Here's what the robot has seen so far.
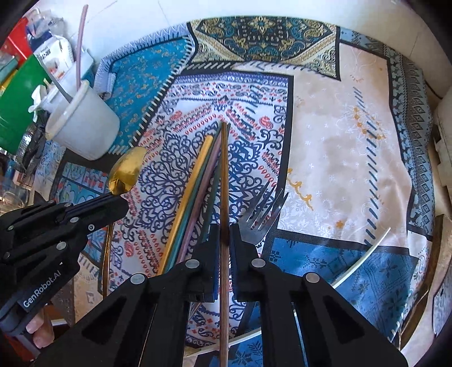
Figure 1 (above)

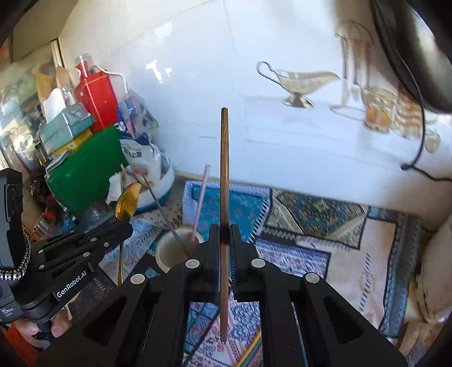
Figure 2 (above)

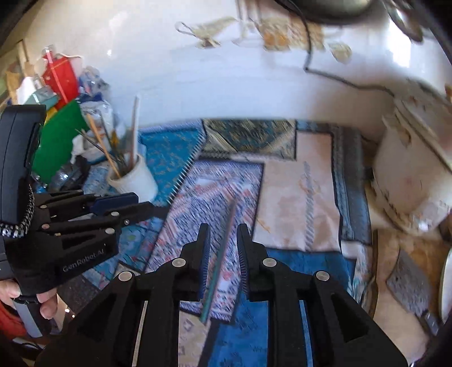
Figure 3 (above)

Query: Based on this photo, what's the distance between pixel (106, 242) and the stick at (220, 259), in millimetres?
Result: My estimate is 204 millimeters.
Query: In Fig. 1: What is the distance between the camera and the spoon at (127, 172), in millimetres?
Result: The spoon at (127, 172) sits about 122 millimeters away.
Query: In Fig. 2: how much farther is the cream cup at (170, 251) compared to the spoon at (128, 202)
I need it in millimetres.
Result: About 124 millimeters further away.
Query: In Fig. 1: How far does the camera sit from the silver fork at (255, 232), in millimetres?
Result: 136 millimeters, roughly.
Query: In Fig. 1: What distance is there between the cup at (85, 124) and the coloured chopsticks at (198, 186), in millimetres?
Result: Just about 162 millimeters.
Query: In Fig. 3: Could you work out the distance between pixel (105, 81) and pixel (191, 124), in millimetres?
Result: It comes to 335 millimeters.
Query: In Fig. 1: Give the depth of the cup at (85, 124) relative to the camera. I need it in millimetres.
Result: Somewhere near 153 millimeters.
